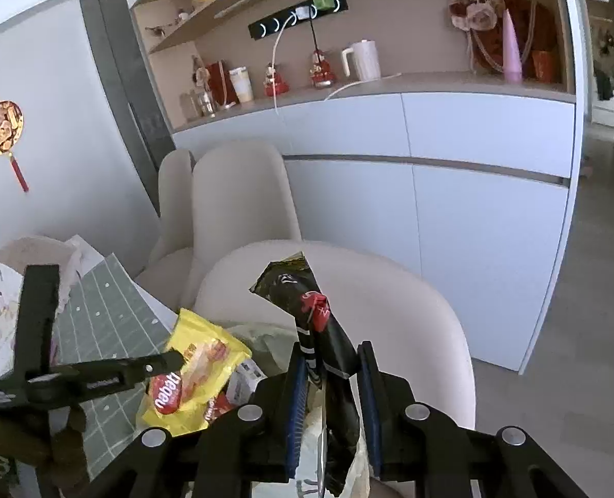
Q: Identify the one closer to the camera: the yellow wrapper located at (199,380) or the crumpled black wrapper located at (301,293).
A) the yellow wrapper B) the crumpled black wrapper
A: B
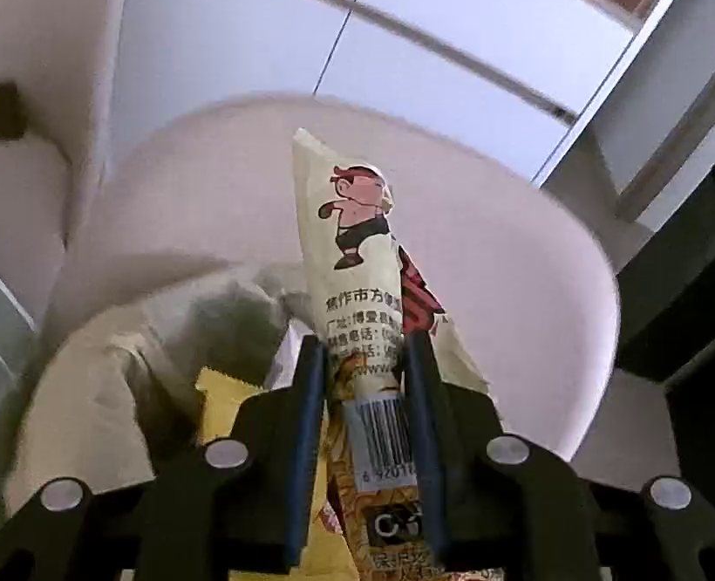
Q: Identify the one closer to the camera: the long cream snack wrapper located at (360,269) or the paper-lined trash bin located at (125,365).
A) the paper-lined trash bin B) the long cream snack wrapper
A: B
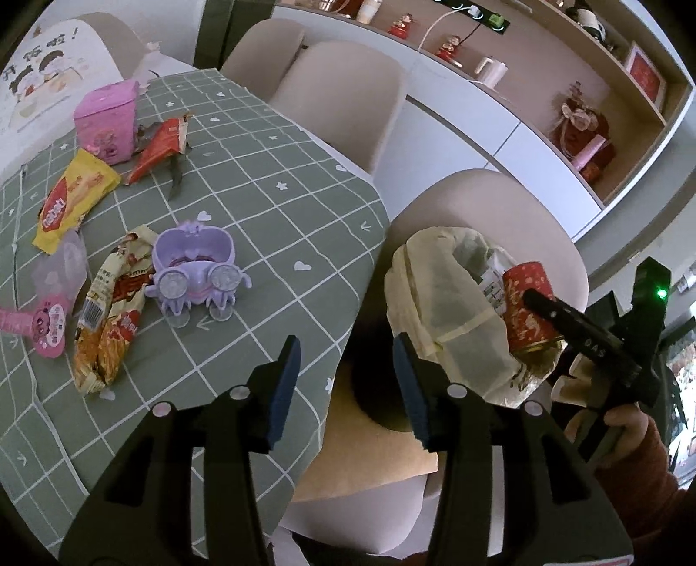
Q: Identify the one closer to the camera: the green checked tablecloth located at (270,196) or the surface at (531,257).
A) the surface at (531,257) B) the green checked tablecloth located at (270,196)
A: B
